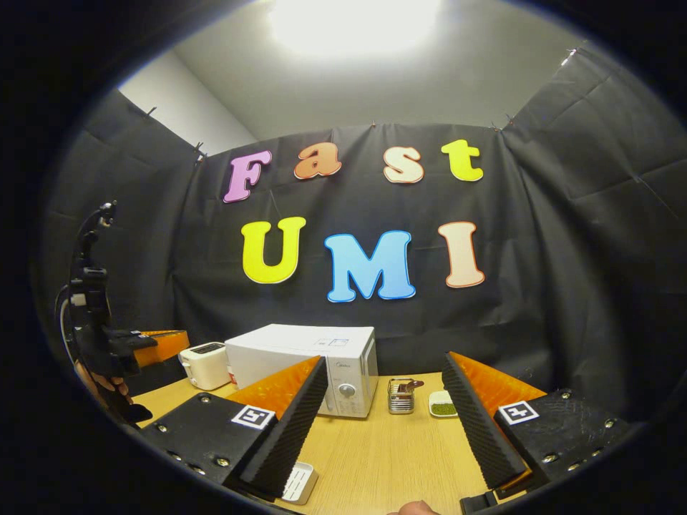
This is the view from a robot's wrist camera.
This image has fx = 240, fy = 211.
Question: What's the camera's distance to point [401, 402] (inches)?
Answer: 19.1

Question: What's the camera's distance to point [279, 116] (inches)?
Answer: 78.6

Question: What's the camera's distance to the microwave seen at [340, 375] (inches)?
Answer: 19.3

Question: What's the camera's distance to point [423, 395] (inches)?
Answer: 22.3

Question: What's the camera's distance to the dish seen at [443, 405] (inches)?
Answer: 18.4

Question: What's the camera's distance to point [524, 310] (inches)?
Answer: 27.3

